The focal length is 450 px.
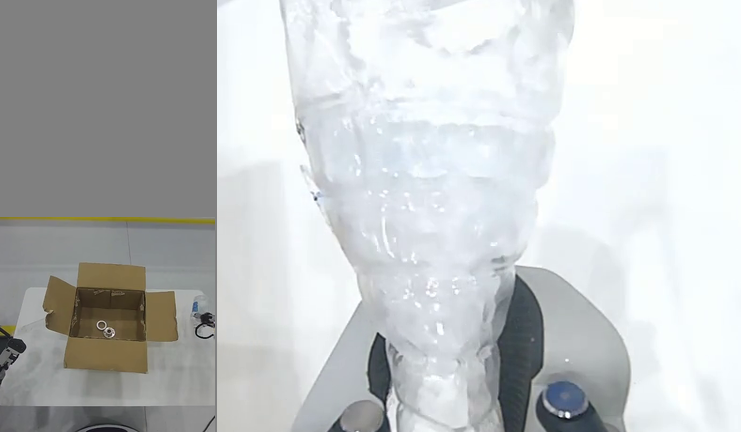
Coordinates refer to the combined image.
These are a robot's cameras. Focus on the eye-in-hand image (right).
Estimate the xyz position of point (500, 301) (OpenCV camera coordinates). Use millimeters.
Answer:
(3, 20, 98)

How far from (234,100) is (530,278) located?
260 millimetres

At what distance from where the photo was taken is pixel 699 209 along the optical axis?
0.672 feet

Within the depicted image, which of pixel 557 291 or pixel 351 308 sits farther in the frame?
pixel 351 308

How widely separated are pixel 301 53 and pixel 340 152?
0.072 ft

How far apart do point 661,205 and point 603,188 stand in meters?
0.027

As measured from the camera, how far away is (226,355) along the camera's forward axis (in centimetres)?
27.7

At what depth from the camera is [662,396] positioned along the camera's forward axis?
19.8 cm

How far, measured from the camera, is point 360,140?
86mm

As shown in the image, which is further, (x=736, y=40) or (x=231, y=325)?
(x=231, y=325)

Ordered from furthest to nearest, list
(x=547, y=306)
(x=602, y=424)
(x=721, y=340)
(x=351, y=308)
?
(x=351, y=308) > (x=721, y=340) > (x=547, y=306) > (x=602, y=424)

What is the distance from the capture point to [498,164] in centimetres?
8.9

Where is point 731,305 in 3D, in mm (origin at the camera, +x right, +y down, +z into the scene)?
(109, 41, 195)

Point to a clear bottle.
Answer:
[425, 94]

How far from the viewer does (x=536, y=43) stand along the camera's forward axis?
0.094 m

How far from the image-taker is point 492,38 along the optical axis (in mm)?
90

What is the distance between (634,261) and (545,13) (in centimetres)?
14.4

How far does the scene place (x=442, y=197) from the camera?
0.285 feet
